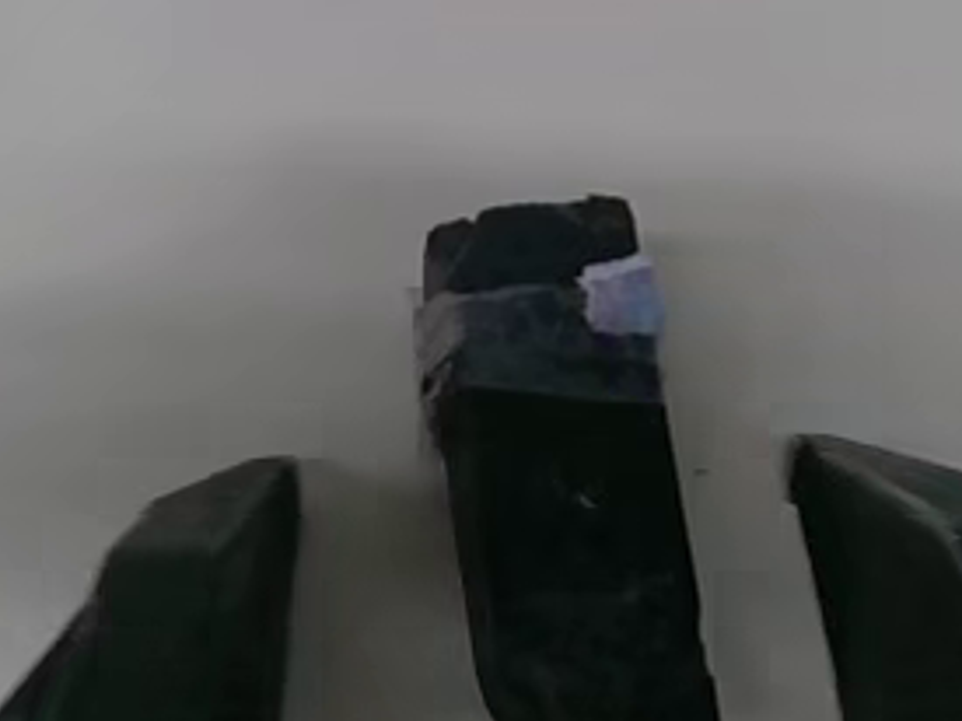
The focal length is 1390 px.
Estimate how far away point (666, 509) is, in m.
0.095
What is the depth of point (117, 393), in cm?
10.8
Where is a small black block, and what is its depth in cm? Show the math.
Location: (561, 519)
Edge pixels: (450, 503), (671, 467)
Span in pixels = sqrt((671 - 450)^2 + (503 - 467)^2) = 224 px
True span: about 1.5 cm
Distance from the camera = focal length * true span / span in pixels = 1390 * 1.5 / 224 = 9.3 cm
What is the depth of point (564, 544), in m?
0.093
